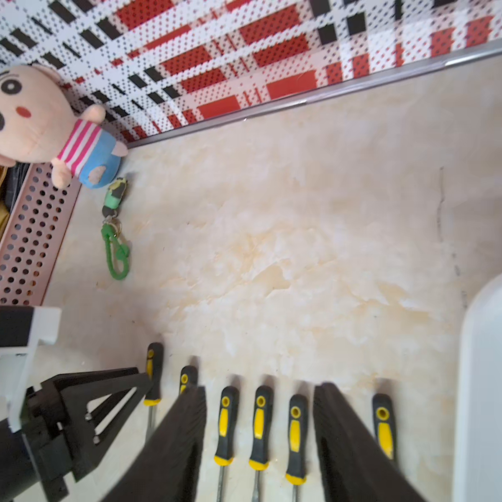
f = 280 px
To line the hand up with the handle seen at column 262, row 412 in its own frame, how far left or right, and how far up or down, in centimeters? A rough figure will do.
1 centimeter right, 15 centimeters down
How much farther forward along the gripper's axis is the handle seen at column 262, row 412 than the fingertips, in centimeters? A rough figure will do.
approximately 10 centimeters
